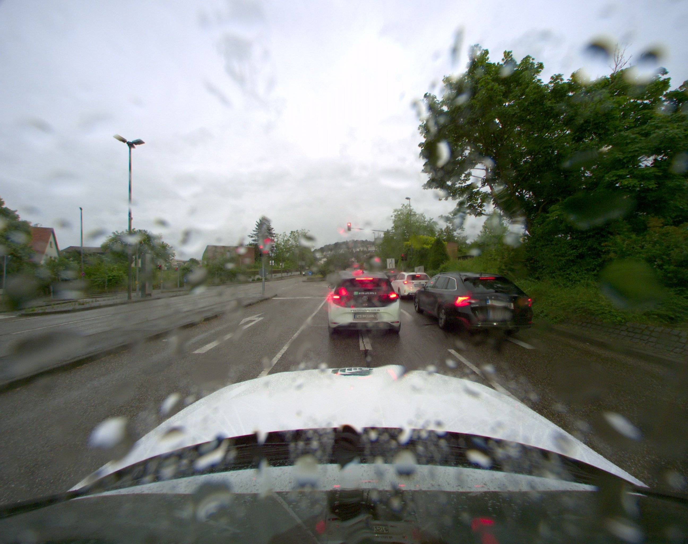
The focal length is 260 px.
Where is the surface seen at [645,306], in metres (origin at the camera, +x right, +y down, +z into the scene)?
(6.59, 0.78, 5.71)

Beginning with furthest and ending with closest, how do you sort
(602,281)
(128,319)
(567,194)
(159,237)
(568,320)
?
(159,237), (567,194), (128,319), (602,281), (568,320)

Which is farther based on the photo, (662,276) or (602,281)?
(602,281)

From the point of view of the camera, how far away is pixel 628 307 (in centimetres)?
578

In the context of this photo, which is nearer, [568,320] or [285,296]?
[568,320]

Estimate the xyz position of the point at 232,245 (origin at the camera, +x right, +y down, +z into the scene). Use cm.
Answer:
(-3483, -727, 7679)

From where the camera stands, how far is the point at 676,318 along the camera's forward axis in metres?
5.52

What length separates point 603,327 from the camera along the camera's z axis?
5.86m

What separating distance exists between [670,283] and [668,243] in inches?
36.7

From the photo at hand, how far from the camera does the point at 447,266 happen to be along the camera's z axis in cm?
2126

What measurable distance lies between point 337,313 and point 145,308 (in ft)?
36.6

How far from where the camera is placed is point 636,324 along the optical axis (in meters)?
5.31

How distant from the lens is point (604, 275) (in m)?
7.67

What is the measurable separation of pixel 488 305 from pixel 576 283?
517cm

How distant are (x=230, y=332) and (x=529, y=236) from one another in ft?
38.0

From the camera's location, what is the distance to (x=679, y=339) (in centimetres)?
455

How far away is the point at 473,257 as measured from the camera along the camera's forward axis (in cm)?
2324

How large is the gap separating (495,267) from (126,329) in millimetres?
13328

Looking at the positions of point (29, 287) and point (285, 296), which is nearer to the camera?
point (285, 296)

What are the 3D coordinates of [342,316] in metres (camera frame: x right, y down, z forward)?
(-0.14, 1.02, 5.85)

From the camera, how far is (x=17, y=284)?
2783cm

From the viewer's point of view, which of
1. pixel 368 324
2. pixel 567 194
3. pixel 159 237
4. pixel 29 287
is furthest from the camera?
pixel 159 237

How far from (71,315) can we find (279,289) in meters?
13.3
